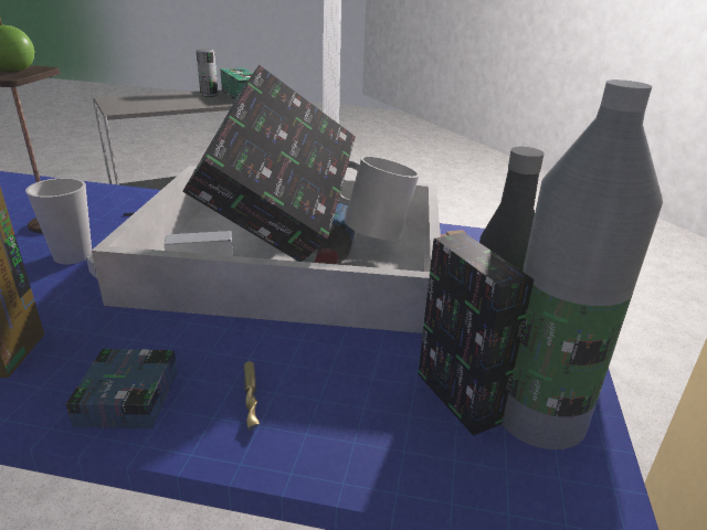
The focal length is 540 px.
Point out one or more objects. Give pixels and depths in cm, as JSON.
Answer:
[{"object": "cup", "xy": [63, 218], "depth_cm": 71.3}]

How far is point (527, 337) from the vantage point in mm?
453

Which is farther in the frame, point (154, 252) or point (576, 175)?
point (154, 252)

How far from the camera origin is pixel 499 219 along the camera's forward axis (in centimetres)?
52.0

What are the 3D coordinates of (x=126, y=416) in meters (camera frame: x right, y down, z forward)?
(-0.201, 0.134, 0.489)

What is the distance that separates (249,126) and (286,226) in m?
0.129

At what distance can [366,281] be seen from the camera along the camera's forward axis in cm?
60.9

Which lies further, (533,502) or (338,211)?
(338,211)

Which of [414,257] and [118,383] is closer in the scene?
[118,383]

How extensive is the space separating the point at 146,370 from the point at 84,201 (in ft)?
1.052

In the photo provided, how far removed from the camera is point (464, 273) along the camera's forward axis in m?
0.459

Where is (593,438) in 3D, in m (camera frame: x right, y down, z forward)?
(0.223, 0.161, 0.498)

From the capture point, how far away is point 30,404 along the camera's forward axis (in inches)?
20.44

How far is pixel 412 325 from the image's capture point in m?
0.631

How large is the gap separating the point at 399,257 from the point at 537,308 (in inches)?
14.42

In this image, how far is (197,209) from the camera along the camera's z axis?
2.962ft

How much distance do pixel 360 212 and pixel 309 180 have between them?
102 mm

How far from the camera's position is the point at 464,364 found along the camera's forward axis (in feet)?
1.597
